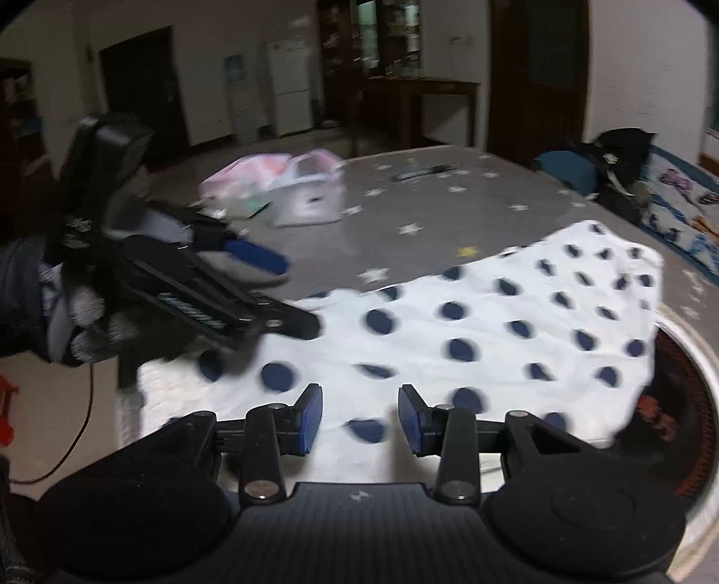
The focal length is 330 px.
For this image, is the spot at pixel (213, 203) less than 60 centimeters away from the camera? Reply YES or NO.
YES
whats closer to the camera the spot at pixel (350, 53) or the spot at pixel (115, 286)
The spot at pixel (115, 286)
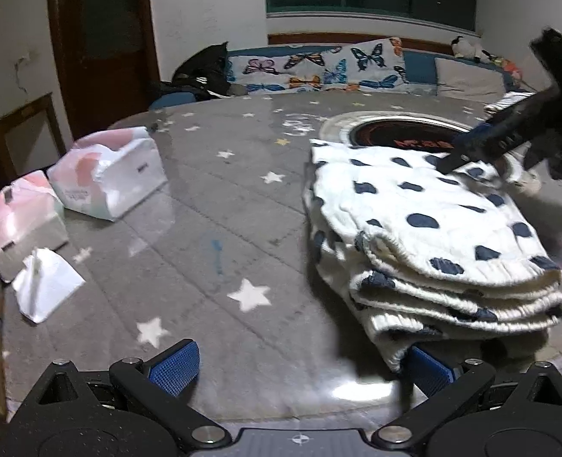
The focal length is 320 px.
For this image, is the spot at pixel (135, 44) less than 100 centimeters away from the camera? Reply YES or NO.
NO
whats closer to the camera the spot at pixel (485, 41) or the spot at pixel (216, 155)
The spot at pixel (216, 155)
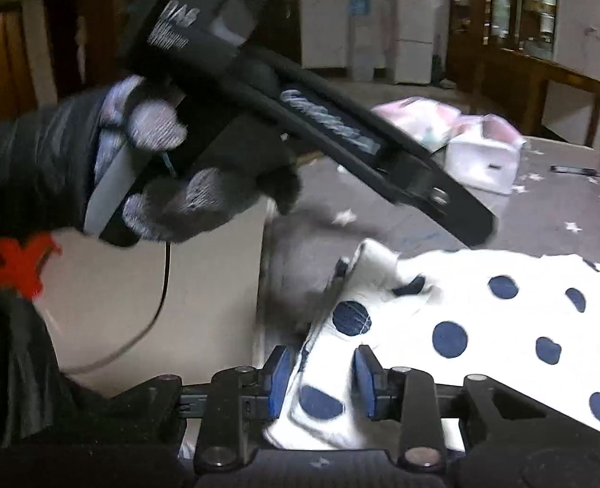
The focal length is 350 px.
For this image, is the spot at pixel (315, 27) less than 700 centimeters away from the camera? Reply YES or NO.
YES
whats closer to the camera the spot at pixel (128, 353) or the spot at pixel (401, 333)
The spot at pixel (401, 333)
